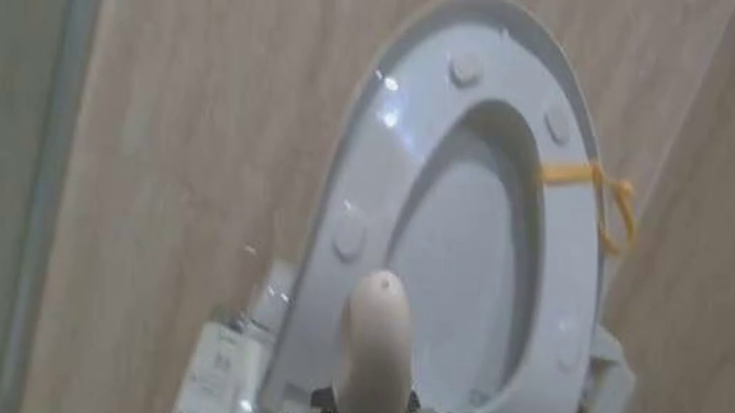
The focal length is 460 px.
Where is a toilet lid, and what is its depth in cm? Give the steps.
Position in the image: (470, 101)
Opposite edges: (327, 184), (599, 268)
Span in the image = √((599 − 327)² + (268 − 184)²) = 285 px
Real span ≈ 34.8 cm
Depth = focal length × real span / span in the image = 460 × 34.8 / 285 = 56.2 cm
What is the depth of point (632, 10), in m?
0.839
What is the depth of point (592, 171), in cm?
57.3
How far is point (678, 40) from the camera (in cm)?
85.9
